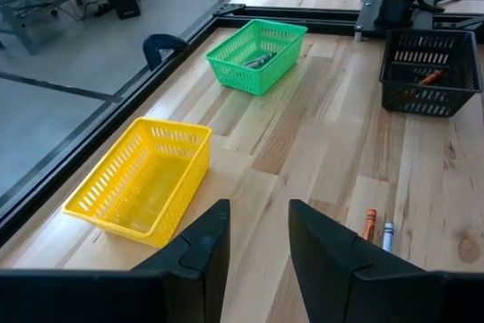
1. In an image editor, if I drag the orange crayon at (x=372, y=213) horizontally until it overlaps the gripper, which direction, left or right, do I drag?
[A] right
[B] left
[B]
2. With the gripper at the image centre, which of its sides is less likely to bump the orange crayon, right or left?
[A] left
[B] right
[A]
